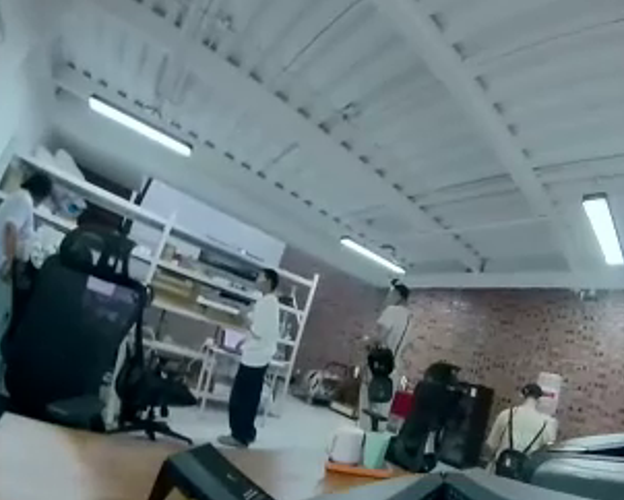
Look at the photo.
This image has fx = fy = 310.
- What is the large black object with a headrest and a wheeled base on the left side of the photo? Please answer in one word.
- Chair
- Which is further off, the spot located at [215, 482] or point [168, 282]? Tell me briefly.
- Farther: point [168, 282]
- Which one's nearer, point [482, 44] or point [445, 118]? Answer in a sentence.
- Point [482, 44] sits closer.
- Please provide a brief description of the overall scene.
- The photo shows a tilted view of an indoor workspace with a white ceiling, bright strip lights and a brick-patterned wall. Several people are standing or positioned around the room, near white shelving filled with various items and black office chairs. Part of a table holding a few objects is visible in the foreground.
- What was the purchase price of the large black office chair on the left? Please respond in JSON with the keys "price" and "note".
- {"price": null, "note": "The purchase price cannot be determined from the photo."}
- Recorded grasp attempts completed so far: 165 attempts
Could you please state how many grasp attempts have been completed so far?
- 165 attempts completed.
